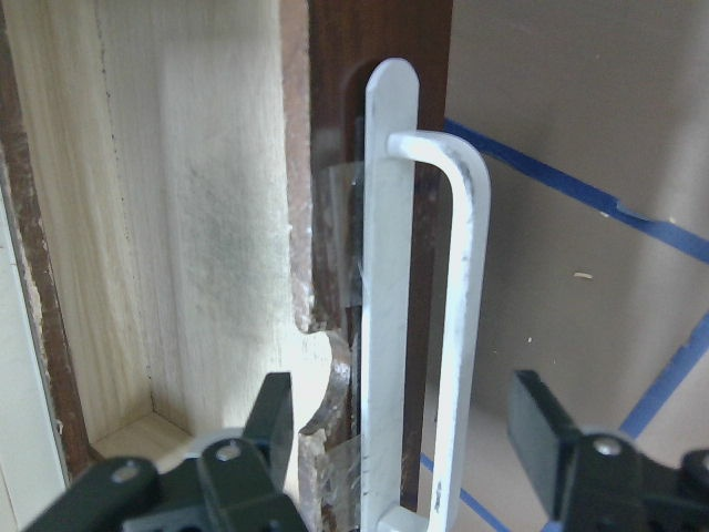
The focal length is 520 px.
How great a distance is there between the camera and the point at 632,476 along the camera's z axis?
94 millimetres

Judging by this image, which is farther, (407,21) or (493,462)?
(493,462)

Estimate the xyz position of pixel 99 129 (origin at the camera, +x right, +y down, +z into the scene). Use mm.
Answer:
(-141, -72, 277)

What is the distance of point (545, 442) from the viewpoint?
118 mm

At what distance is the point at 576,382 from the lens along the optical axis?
296 millimetres

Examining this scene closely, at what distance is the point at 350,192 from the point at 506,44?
171mm

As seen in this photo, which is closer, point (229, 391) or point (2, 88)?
point (2, 88)

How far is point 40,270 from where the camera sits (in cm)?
25.2

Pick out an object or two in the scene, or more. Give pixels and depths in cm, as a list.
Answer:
- handle (459, 289): 15.9 cm

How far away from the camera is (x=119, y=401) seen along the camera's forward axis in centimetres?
35.2

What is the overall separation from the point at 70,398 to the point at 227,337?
8.8 centimetres

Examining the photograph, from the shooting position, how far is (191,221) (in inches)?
11.67

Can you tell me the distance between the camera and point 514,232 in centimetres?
29.8

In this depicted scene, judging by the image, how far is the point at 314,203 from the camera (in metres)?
0.145

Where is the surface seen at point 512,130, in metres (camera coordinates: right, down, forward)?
(0.082, -0.073, 0.283)

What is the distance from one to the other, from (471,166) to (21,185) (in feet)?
0.675

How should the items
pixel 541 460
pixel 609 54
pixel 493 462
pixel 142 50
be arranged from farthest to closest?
1. pixel 493 462
2. pixel 142 50
3. pixel 609 54
4. pixel 541 460

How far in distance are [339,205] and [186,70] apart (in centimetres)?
15.8
